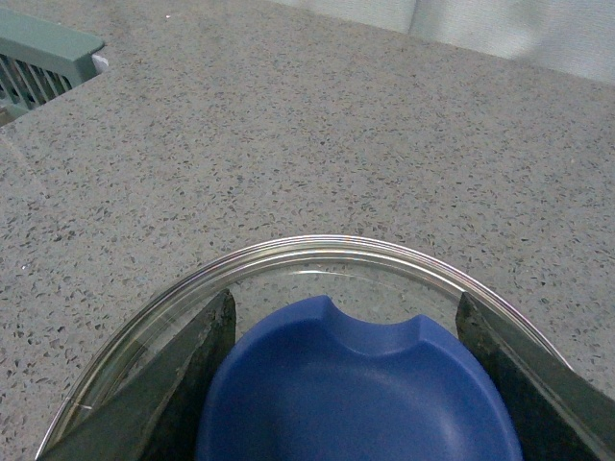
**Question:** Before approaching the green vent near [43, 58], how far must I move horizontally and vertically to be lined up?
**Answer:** Left: 19.8 cm, up: 4.2 cm

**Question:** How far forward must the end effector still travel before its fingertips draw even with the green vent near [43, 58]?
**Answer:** 22.0 cm

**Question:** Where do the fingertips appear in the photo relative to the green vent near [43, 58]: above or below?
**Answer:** Below

